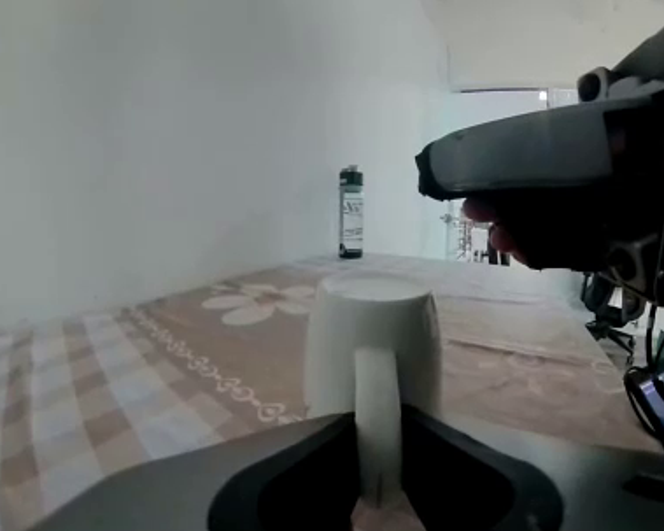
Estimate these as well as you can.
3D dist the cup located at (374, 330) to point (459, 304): 12.0 inches.
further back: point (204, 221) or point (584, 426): Point (204, 221).
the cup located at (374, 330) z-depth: 4.0 inches.
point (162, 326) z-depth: 12.1 inches.
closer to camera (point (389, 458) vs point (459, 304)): Point (389, 458).
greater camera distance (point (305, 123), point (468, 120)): Point (468, 120).
